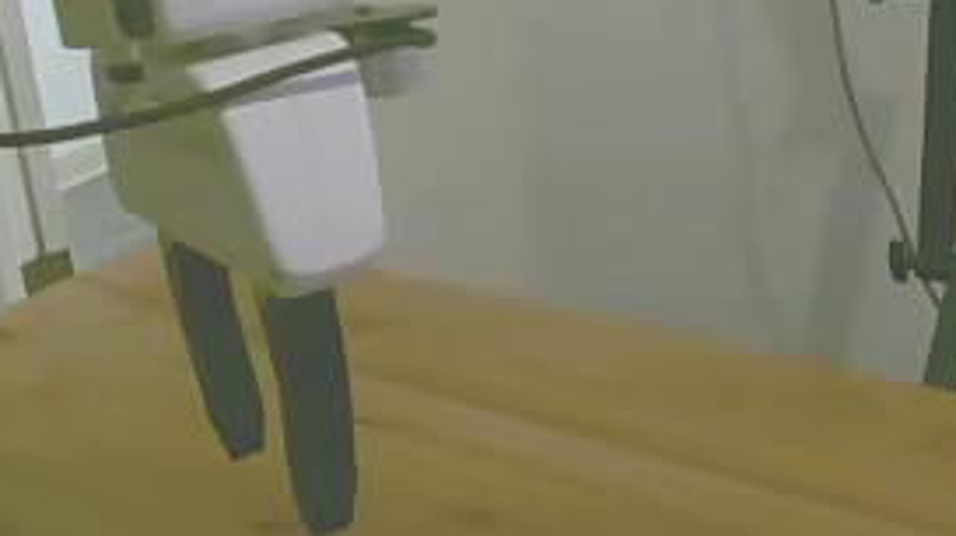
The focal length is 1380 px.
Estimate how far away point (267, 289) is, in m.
0.444
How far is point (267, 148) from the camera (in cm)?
40.2
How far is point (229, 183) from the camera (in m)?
0.431
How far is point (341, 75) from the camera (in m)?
0.415
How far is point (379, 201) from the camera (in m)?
0.416
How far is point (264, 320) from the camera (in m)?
0.455
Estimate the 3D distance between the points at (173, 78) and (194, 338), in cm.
15.6
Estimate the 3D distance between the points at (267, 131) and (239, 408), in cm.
18.9
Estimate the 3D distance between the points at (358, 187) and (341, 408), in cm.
9.5
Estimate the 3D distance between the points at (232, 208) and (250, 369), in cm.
14.0
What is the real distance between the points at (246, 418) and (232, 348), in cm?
3.0
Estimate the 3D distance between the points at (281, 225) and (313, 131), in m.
0.029
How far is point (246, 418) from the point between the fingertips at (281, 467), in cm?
4.1
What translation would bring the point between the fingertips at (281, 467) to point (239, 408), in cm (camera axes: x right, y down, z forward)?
-1.9, -1.4, 3.4
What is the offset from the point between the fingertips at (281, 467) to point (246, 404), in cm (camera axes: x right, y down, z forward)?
-1.7, -1.5, 3.6
